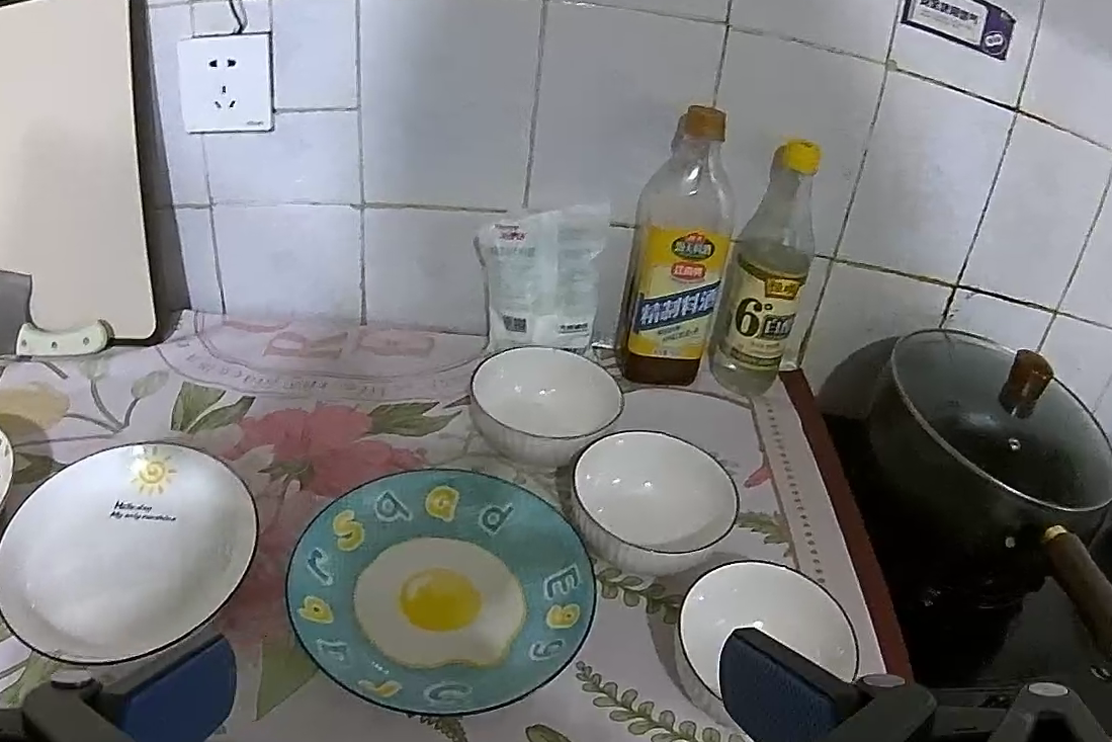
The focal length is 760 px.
Left/right direction to push the egg plate seen at column 434, row 590 to the cutting board seen at column 34, row 88: left.
Vertical direction of the cutting board seen at column 34, row 88 from the egg plate seen at column 434, row 590 in the frame: up
